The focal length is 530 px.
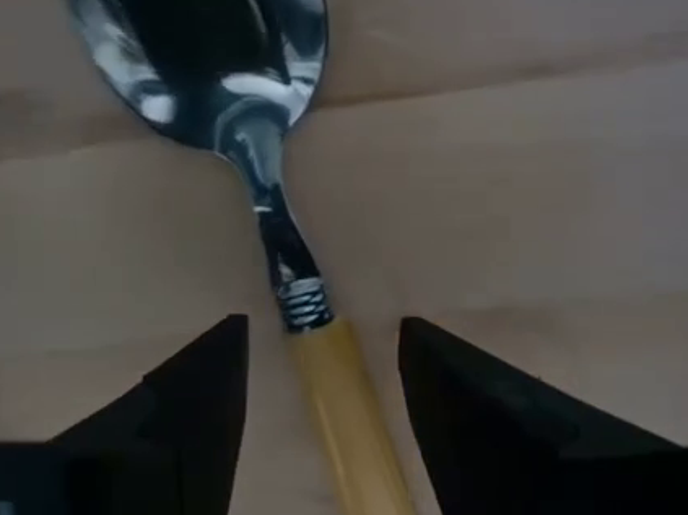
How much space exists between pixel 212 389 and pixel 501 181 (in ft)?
0.261

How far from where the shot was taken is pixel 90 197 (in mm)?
112

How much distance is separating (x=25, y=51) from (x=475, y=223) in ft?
0.336

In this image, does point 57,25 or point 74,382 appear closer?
point 57,25

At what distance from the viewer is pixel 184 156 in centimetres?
11.0

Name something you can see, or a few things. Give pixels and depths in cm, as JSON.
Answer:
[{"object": "spoon", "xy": [244, 101], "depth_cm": 10.1}, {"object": "yellow-orange handle", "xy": [352, 441], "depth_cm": 12.7}]

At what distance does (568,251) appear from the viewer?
12.8 centimetres

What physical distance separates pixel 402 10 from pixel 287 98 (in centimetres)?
2.8

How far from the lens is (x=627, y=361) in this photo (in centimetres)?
14.2

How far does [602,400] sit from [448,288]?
0.052m

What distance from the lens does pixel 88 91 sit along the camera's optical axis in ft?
0.336

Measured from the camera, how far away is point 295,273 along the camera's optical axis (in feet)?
0.376

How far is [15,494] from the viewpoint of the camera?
3.2 centimetres

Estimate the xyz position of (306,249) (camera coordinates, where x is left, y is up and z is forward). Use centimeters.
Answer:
(0.8, 0.2, 11.5)

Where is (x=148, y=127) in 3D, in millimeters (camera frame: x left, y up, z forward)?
(41, 27, 106)

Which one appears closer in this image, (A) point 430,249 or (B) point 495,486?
(B) point 495,486

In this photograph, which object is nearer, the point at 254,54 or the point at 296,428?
the point at 254,54

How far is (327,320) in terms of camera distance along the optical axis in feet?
0.389
